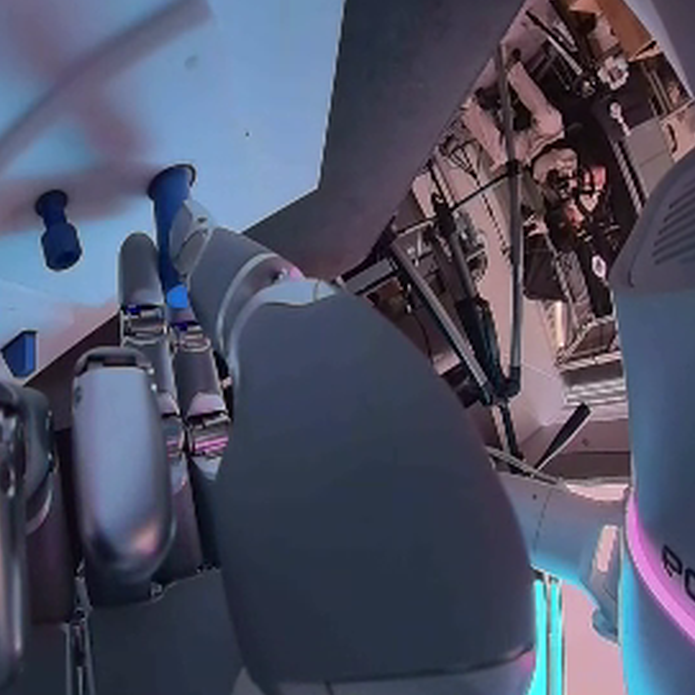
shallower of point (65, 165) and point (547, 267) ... point (65, 165)
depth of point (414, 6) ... 5.1 inches
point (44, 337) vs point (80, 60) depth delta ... 3.8 inches
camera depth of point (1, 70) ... 1.7 inches
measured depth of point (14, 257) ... 3.5 inches
